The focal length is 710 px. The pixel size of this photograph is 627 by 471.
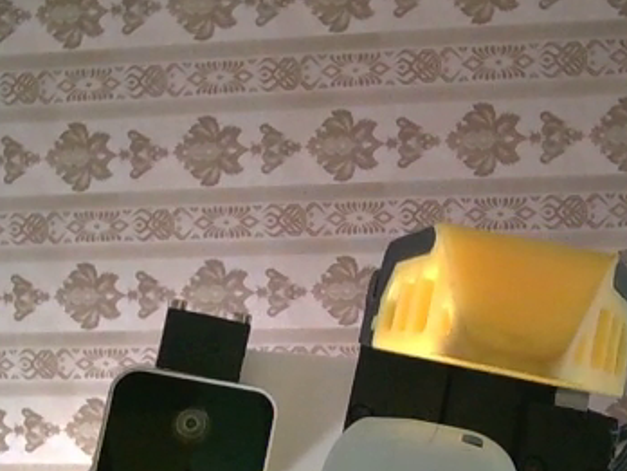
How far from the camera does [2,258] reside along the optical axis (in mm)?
784

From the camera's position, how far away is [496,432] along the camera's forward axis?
17.2cm

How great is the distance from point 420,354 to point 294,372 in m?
0.070

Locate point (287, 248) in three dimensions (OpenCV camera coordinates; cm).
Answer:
(-2.5, 1.4, 71.5)

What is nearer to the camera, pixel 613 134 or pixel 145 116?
pixel 613 134

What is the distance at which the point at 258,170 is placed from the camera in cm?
72.1

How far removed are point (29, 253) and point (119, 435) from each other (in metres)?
0.654

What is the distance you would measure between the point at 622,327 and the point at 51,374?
2.440ft

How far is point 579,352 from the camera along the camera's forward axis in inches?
4.28

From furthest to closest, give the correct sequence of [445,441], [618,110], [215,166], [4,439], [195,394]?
[4,439] → [215,166] → [618,110] → [195,394] → [445,441]

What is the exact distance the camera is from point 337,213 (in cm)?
70.4

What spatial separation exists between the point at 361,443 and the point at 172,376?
0.325ft

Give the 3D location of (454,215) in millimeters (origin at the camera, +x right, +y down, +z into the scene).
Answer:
(138, -19, 679)

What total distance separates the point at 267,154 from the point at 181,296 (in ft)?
0.561

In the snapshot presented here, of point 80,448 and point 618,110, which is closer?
point 618,110

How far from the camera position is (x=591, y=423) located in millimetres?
169

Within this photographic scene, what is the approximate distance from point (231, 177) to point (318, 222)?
99 mm

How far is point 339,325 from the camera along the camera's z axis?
0.703 meters

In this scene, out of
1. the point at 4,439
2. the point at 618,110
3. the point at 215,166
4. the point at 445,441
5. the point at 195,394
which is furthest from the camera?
the point at 4,439

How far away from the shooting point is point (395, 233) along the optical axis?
27.23 inches

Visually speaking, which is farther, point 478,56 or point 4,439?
point 4,439

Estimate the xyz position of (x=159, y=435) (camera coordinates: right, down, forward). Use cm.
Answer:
(-3.8, 5.0, 17.5)

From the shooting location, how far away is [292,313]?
71.4cm
